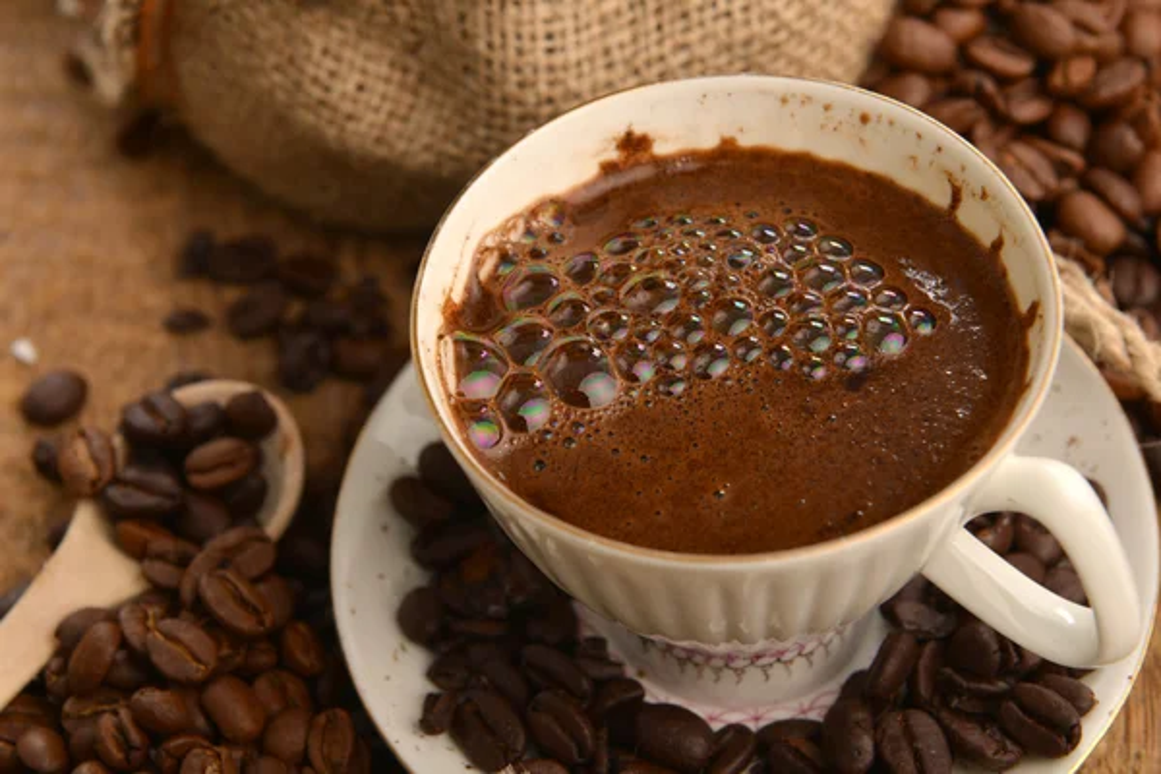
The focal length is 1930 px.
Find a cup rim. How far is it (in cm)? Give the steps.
Location: (803, 550)
Edge pixels: (420, 382), (1059, 329)
Size in pixels = √((1059 − 420)² + (382 − 329)²) = 641 px
Actual size ≈ 7.5 cm
Distance = focal length × actual size ÷ size in pixels = 1930 × 7.5 ÷ 641 = 22.6 cm
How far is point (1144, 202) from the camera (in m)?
0.321
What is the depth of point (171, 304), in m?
0.354
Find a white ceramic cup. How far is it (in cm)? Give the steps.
Location: (854, 569)
Edge pixels: (564, 117), (1063, 662)
Size in pixels = √((1063 − 564)² + (662 − 117)²) = 739 px
Actual size ≈ 9.4 cm
Distance = focal length × actual size ÷ size in pixels = 1930 × 9.4 ÷ 739 = 24.5 cm
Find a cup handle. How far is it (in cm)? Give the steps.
Location: (1028, 596)
Edge pixels: (983, 486), (1117, 658)
Size in pixels = √((1117 − 983)² + (658 − 486)²) = 218 px
Actual size ≈ 2.6 cm
Distance = focal length × actual size ÷ size in pixels = 1930 × 2.6 ÷ 218 = 23.0 cm
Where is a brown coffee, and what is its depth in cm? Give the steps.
Location: (734, 353)
Edge pixels: (444, 358), (1024, 341)
Size in pixels = √((1024 − 444)² + (358 − 341)²) = 580 px
Actual size ≈ 7.6 cm
Distance = focal length × actual size ÷ size in pixels = 1930 × 7.6 ÷ 580 = 25.3 cm
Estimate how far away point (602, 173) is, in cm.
27.5
